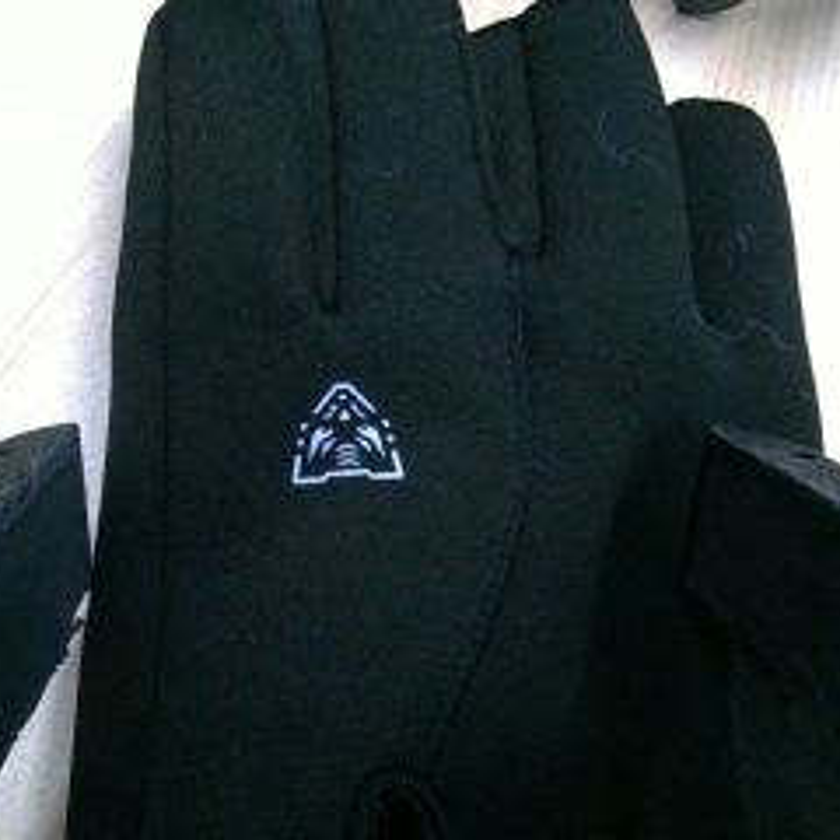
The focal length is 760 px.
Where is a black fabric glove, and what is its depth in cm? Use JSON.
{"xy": [460, 302], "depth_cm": 11.1}
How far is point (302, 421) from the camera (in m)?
0.101
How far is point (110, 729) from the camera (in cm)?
8.9
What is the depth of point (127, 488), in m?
0.099
